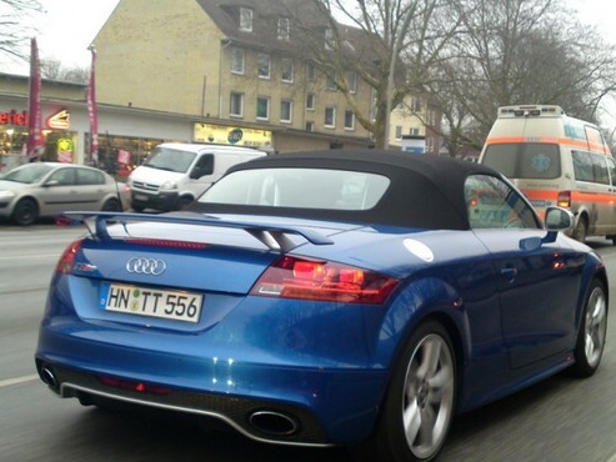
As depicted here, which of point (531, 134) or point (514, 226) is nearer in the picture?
point (514, 226)

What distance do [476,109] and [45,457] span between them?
52.7 metres

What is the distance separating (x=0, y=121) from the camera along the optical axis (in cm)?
3472

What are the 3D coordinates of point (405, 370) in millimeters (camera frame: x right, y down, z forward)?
(432, 619, 3728)

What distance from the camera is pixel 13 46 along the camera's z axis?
24.2 m

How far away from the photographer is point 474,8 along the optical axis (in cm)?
4267

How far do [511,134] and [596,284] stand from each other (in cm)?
1112

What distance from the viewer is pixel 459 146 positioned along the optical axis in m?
74.4

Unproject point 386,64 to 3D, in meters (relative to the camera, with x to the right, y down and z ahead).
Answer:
(4.09, -8.66, 43.31)

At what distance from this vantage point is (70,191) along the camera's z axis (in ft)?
70.1

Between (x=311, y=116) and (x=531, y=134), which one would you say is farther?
(x=311, y=116)

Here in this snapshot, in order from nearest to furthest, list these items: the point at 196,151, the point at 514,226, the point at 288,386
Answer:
the point at 288,386, the point at 514,226, the point at 196,151

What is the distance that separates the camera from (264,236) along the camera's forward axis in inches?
142

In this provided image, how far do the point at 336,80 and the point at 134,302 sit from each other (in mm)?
42350

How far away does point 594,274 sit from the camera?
237 inches

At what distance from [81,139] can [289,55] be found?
12447 millimetres

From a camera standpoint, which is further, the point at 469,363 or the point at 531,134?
the point at 531,134

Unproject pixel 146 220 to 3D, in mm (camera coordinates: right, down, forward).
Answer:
(-814, -54, 4198)

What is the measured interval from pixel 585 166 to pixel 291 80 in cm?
4065

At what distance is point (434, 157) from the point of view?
5015 millimetres

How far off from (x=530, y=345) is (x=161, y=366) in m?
2.38

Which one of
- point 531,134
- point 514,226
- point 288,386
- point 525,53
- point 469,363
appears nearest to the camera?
point 288,386

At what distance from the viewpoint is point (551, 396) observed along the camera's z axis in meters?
5.50
